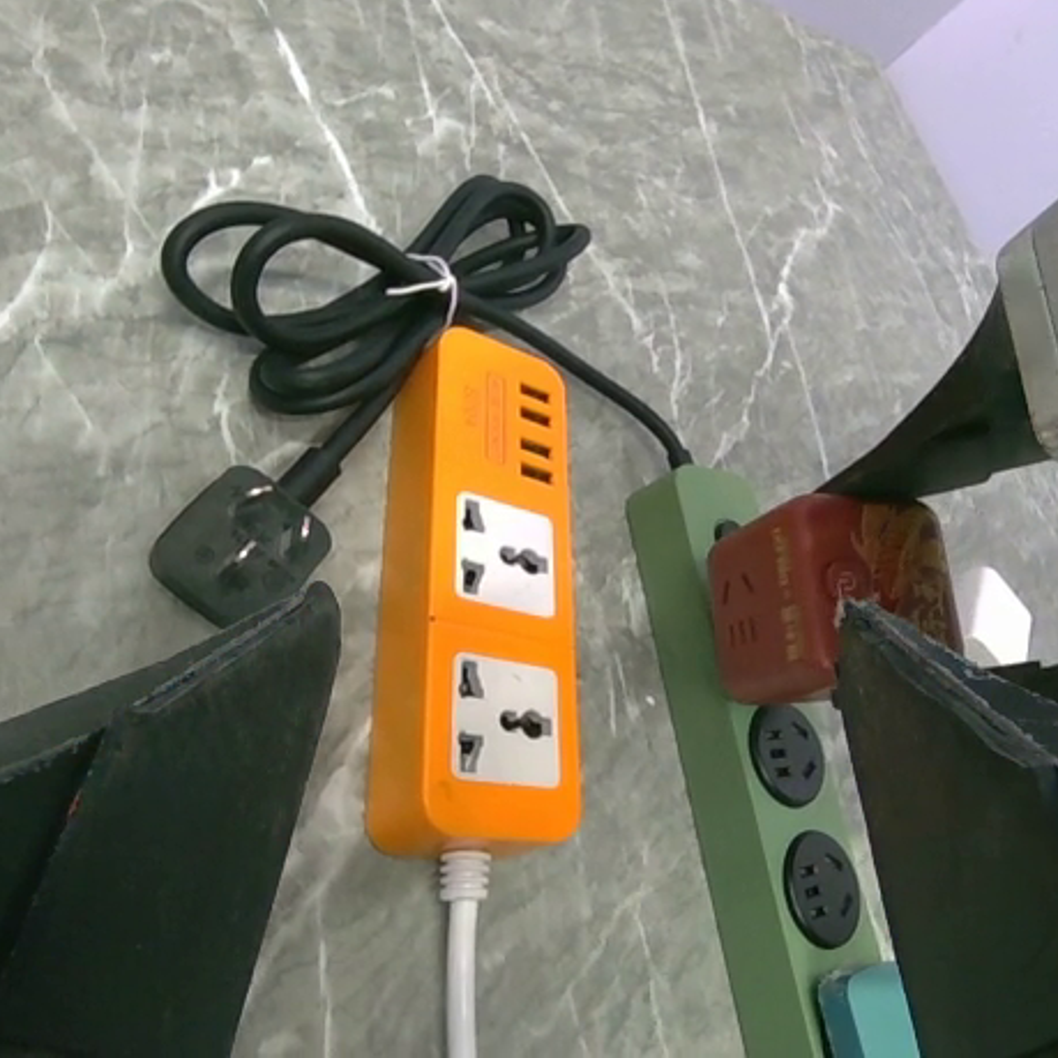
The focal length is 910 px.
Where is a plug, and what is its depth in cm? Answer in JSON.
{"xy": [819, 593], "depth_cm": 25.8}
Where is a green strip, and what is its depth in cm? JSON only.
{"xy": [743, 874], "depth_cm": 29.6}
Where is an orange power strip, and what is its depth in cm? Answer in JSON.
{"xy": [485, 621], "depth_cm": 25.4}
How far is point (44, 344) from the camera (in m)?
0.236
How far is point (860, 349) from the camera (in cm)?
55.5
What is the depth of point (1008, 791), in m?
0.083
